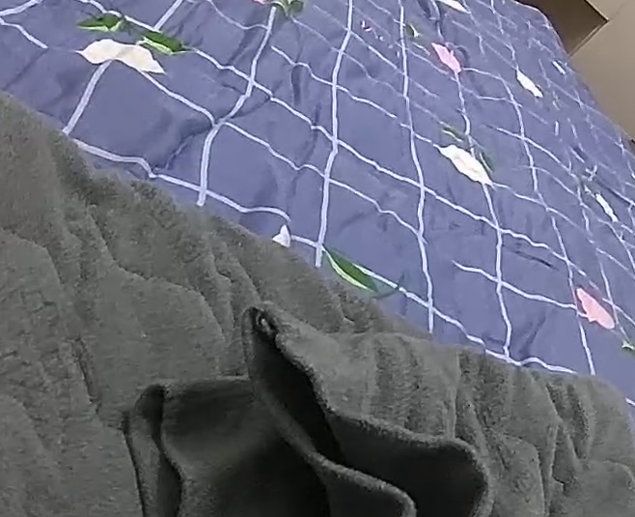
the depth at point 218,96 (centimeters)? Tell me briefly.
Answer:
37.0 centimeters, roughly.
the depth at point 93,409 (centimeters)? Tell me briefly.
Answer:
17.9 centimeters, roughly.
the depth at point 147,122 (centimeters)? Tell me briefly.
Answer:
31.2 centimeters, roughly.
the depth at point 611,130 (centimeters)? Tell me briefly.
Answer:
98.0 centimeters, roughly.
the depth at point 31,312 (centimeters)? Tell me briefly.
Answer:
17.9 centimeters, roughly.
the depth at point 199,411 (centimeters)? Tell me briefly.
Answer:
18.0 centimeters, roughly.
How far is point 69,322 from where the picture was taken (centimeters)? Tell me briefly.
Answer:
Approximately 18.8 centimeters.
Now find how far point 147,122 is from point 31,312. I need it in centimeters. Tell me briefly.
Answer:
Somewhere around 15.3 centimeters.
